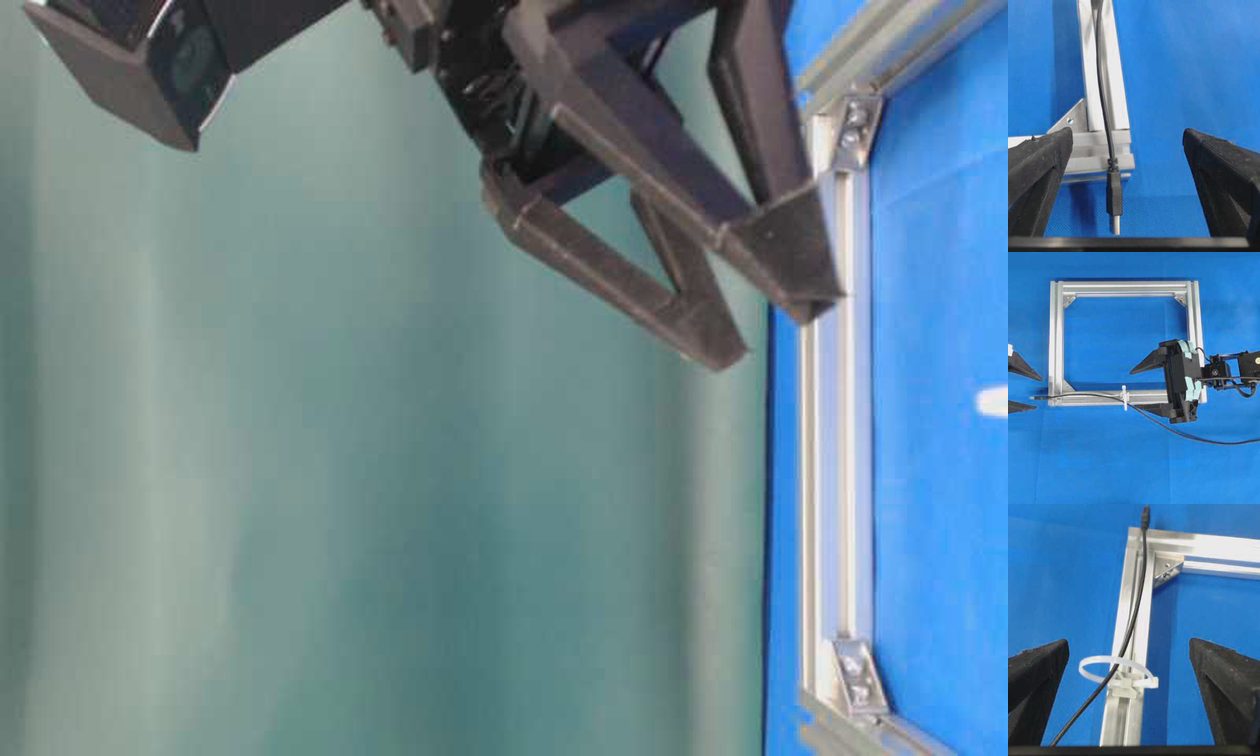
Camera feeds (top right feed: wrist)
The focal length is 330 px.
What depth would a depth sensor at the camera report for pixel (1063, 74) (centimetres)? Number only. 27.1
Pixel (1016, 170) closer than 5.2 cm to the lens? nope
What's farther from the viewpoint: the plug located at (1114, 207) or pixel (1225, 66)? pixel (1225, 66)
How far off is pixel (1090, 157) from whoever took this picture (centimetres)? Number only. 21.4
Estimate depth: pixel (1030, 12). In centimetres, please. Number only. 29.9
